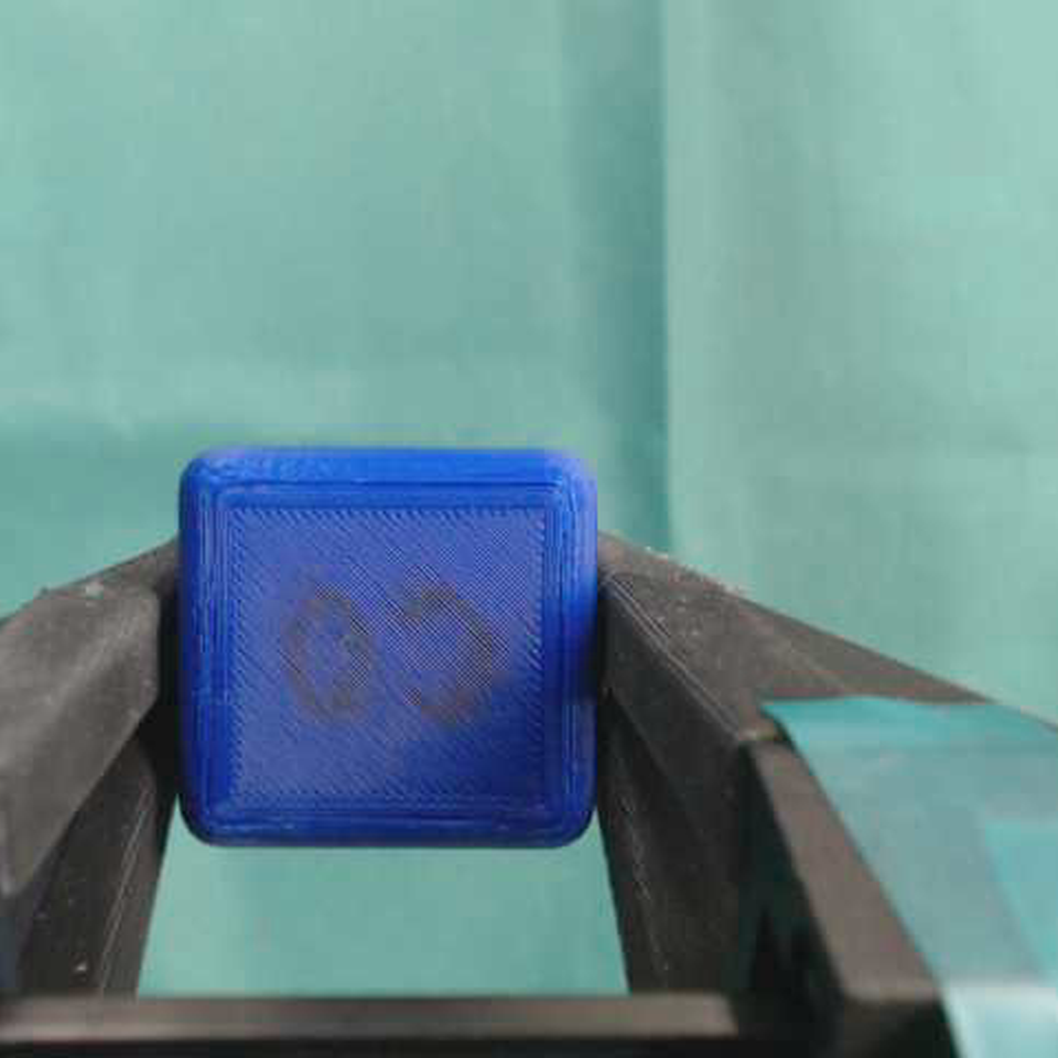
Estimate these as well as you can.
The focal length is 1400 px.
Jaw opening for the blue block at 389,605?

around 0.039 m

